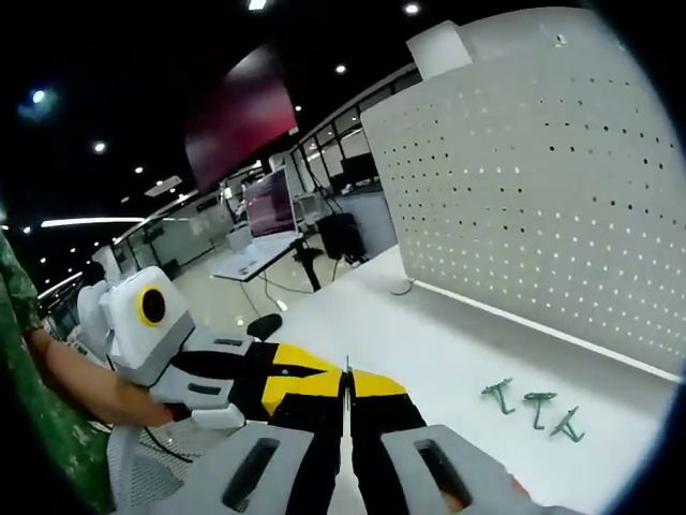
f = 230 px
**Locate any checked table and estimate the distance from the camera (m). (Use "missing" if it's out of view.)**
missing

